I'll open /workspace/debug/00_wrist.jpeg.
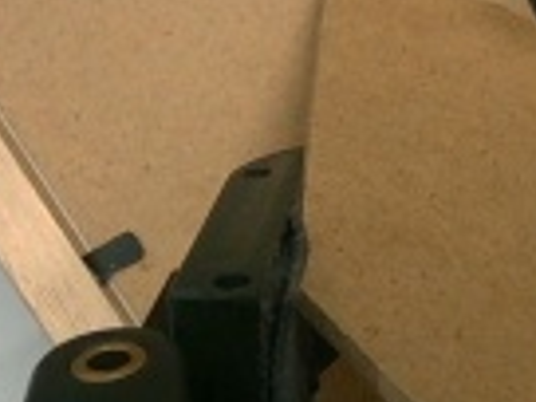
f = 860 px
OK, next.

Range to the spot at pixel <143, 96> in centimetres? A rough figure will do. about 12 cm
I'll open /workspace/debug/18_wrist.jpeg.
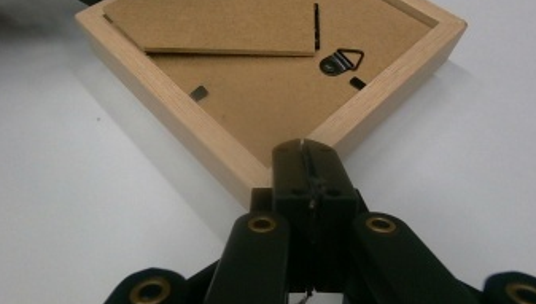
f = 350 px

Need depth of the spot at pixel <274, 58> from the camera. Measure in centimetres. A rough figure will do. about 14 cm
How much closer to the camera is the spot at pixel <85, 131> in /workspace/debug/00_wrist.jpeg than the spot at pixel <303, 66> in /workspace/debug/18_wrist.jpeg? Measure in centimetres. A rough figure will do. 3 cm
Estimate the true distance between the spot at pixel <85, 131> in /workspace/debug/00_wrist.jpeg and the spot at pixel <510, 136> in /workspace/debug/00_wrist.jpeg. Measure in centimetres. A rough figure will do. about 5 cm
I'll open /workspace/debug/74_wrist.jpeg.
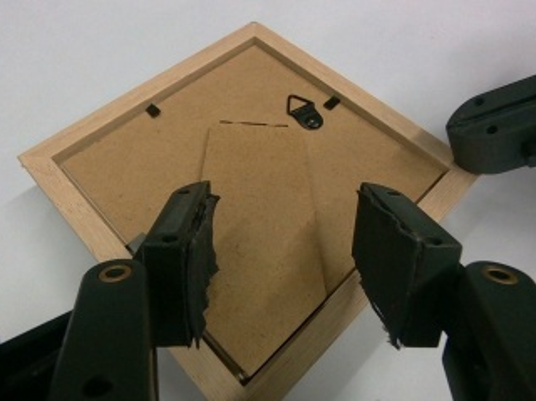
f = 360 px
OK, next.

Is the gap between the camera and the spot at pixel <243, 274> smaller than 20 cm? yes
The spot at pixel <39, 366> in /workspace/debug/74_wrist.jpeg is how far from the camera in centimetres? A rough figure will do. about 6 cm
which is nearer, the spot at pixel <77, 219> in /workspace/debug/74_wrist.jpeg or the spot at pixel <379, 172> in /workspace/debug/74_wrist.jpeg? the spot at pixel <77, 219> in /workspace/debug/74_wrist.jpeg
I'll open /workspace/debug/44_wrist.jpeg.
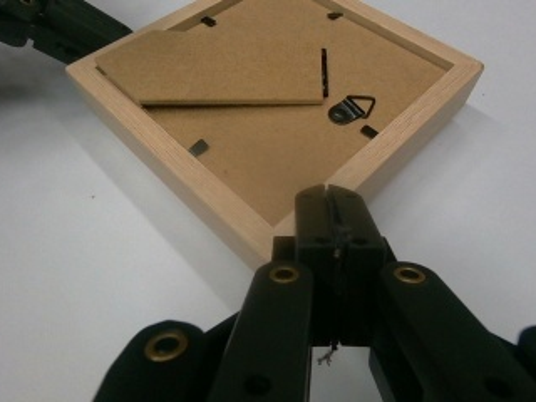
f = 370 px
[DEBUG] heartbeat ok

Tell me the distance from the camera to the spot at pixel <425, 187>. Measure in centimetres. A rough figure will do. about 15 cm
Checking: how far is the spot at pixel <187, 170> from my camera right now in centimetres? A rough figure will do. about 12 cm
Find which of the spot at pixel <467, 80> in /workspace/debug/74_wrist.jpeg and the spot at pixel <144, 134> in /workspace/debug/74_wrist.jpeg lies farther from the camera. the spot at pixel <467, 80> in /workspace/debug/74_wrist.jpeg
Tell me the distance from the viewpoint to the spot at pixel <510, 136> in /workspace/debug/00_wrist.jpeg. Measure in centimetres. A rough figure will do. about 10 cm
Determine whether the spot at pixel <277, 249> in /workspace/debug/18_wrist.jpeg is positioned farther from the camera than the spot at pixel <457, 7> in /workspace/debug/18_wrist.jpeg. no
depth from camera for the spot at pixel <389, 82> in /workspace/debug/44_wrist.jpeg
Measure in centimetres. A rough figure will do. about 14 cm
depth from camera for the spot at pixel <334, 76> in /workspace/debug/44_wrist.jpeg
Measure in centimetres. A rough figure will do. about 15 cm
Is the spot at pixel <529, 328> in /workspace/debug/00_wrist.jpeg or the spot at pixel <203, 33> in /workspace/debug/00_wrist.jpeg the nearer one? the spot at pixel <529, 328> in /workspace/debug/00_wrist.jpeg
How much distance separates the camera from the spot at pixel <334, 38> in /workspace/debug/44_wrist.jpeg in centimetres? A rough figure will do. about 16 cm
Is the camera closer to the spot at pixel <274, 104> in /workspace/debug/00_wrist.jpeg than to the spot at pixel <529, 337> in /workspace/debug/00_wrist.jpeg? no
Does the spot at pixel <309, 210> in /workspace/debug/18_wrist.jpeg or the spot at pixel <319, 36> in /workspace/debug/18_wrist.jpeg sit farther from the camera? the spot at pixel <319, 36> in /workspace/debug/18_wrist.jpeg
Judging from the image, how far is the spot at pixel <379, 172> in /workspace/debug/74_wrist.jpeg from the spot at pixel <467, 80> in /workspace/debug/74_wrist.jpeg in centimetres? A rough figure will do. about 11 cm
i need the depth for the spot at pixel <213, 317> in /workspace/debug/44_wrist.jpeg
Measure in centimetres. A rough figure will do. about 13 cm
